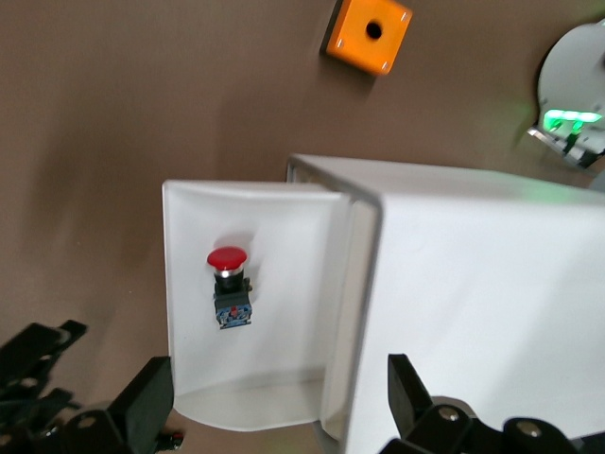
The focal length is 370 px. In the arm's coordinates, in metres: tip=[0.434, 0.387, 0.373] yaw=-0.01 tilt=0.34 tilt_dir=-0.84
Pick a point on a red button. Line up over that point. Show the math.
Red button: pixel (225, 259)
Going straight down, the gripper lands at: (242, 224)
Error right in the image ~ -0.018 m
Error up in the image ~ -0.015 m
Image right, in the arm's axes = (cos(yaw), sin(yaw)) = (cos(-0.01), sin(-0.01)) = (1.000, -0.010)
Image up, in the arm's axes = (-sin(yaw), cos(yaw)) = (0.010, 1.000)
Move = error right * image right + error up * image up = -0.018 * (1.000, -0.010) + (-0.015) * (0.010, 1.000) = (-0.018, -0.015) m
New position = tip + move = (0.434, 0.387) + (-0.018, -0.015) = (0.416, 0.372) m
Length of the move = sqrt((-0.018)**2 + (-0.015)**2) = 0.023 m
Lined up to begin with (within 0.02 m)? 0.023 >= 0.02, so no
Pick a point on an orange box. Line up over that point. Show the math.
Orange box: pixel (371, 27)
Going straight down, the gripper lands at: (242, 224)
Error right in the image ~ 0.175 m
Error up in the image ~ 0.182 m
Image right, in the arm's axes = (cos(yaw), sin(yaw)) = (cos(-0.01), sin(-0.01)) = (1.000, -0.010)
Image up, in the arm's axes = (-sin(yaw), cos(yaw)) = (0.010, 1.000)
Move = error right * image right + error up * image up = 0.175 * (1.000, -0.010) + 0.182 * (0.010, 1.000) = (0.177, 0.180) m
New position = tip + move = (0.434, 0.387) + (0.177, 0.180) = (0.611, 0.567) m
Length of the move = sqrt(0.177**2 + 0.180**2) = 0.252 m
Lined up to begin with (within 0.02 m)? 0.252 >= 0.02, so no
